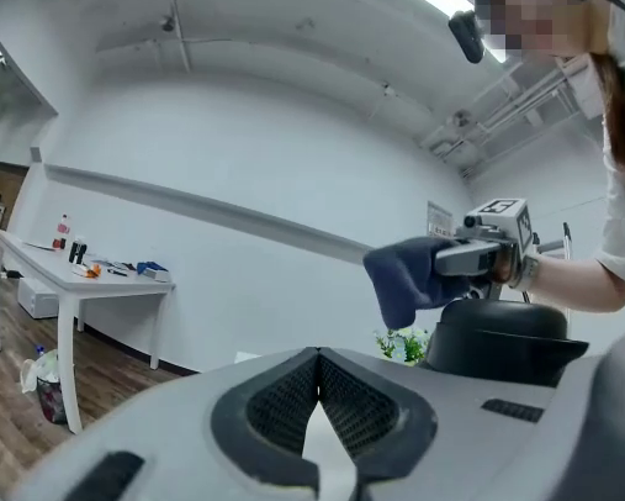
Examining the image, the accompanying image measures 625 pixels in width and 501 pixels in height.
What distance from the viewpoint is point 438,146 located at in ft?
6.533

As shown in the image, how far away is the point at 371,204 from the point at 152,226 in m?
2.043

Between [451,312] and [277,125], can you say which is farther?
[277,125]

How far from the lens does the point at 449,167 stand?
7.109 ft

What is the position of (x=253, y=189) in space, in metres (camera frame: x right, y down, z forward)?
(-0.507, -0.525, 1.527)

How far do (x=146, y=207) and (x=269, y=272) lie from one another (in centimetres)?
129.0

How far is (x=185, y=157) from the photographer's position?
4.686 feet

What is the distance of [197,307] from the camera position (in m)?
1.357

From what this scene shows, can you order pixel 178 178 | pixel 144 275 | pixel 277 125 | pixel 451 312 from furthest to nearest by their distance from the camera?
pixel 277 125, pixel 178 178, pixel 144 275, pixel 451 312

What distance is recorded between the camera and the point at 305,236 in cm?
163.9

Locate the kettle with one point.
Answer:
(501, 337)

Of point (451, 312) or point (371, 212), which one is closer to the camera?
point (451, 312)

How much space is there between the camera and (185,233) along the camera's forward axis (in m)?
1.412

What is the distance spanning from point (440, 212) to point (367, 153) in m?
1.133

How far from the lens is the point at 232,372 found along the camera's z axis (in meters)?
0.073

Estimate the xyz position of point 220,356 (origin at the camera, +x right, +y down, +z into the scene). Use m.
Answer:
(-0.780, 0.879, 1.343)

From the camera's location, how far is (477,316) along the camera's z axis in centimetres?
8.2

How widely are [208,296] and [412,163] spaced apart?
2.568 m
